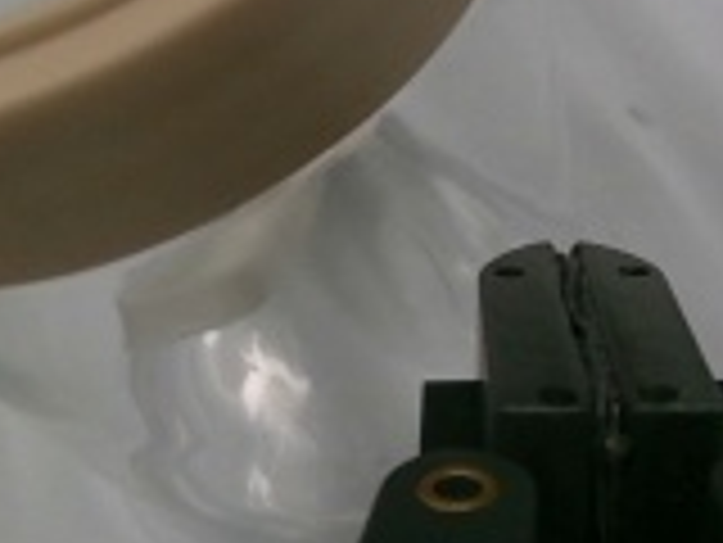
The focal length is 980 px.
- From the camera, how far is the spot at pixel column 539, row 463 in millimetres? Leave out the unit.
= 76
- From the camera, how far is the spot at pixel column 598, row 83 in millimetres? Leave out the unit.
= 172
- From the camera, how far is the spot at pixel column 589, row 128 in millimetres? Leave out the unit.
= 168
